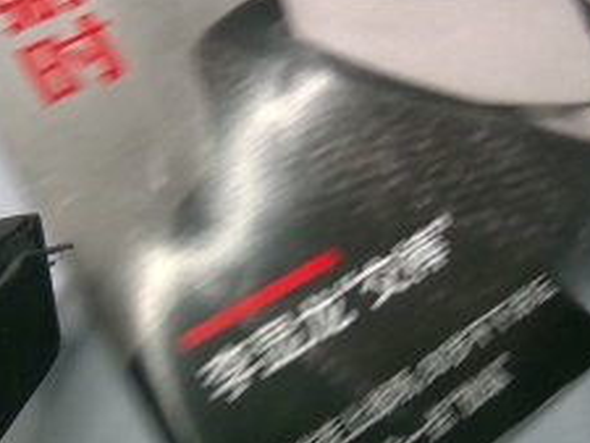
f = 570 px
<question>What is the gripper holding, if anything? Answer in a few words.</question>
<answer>Nothing that can be seen</answer>
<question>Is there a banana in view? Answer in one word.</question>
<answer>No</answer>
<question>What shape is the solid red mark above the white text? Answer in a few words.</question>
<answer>A thin straight bar</answer>
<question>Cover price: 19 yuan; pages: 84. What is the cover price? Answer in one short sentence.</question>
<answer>The cover price is 19 yuan.</answer>
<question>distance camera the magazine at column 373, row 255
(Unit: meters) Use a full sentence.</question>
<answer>The distance between the camera and the magazine at column 373, row 255 comes out to 0.104 meters.</answer>
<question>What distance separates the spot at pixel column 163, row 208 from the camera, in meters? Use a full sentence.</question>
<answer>Seen from the camera, the spot at pixel column 163, row 208 lies at a depth of 0.106 meters.</answer>
